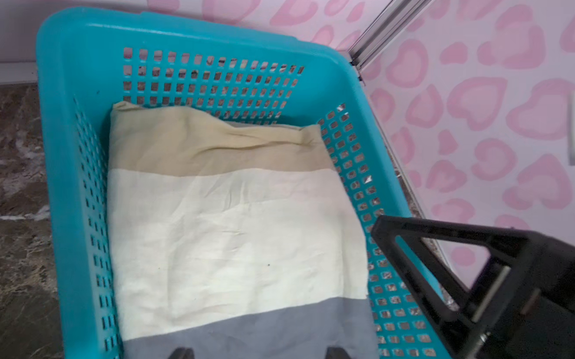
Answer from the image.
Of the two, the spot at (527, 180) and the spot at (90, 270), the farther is the spot at (527, 180).
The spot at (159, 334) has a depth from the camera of 172 mm.
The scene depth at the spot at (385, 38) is 512 mm.
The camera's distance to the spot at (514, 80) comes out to 430 mm.
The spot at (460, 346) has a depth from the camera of 146 mm.
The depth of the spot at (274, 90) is 304 mm.
